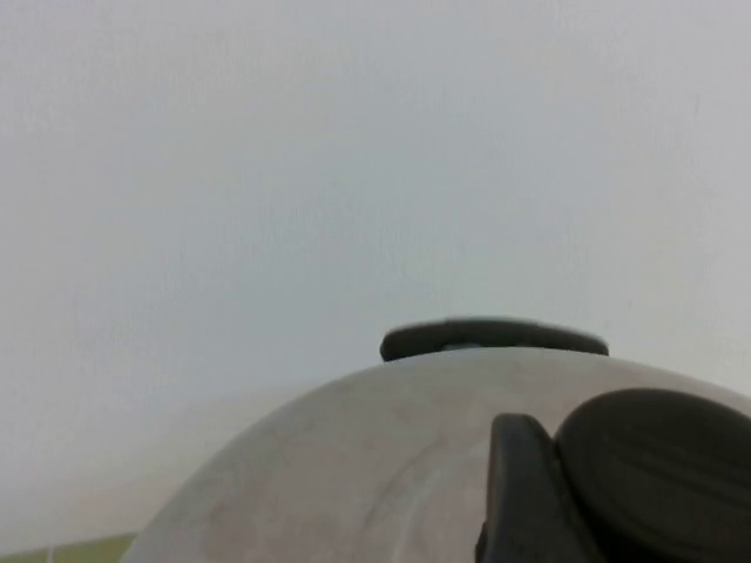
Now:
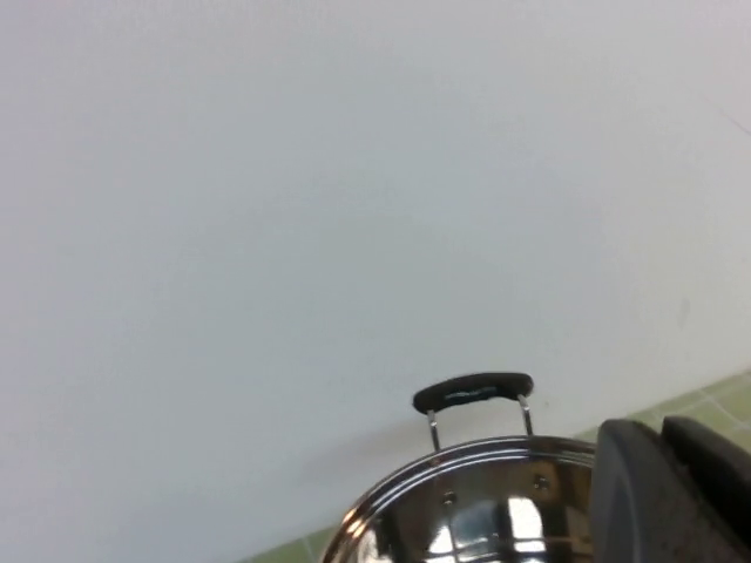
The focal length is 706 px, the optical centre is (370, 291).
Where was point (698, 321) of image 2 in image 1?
out of view
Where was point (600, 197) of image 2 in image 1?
[731, 124]
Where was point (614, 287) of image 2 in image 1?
[701, 276]
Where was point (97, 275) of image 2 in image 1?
out of view
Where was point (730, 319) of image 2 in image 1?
out of view
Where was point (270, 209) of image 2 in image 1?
out of view
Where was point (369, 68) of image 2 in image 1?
out of view
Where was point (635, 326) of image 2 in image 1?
[708, 341]
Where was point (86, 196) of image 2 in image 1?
out of view
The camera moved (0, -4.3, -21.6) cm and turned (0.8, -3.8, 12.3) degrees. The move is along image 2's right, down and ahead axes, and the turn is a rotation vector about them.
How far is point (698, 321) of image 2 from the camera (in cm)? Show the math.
Match in image 1: out of view, so can't triangulate
Depth ≈ 65.8 cm
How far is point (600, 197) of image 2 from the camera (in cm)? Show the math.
Match in image 1: (731, 124)
Lens distortion: small
With the camera's turn undone = (731, 124) rotated by (-0.8, 3.8, -12.3) degrees = (745, 48)
Shift in y = 48 − 197 = -149 px
Pixels from centre = 48 − 291 = -243 px
Depth = (focal length × move down − pixels from centre × move ahead) / shift = (706 × (-4.3) − (-243) × (-21.6)) / (-149) = (-3035.8 − 5248.8) / (-149) = -8284.6 / (-149) = 55.6 cm
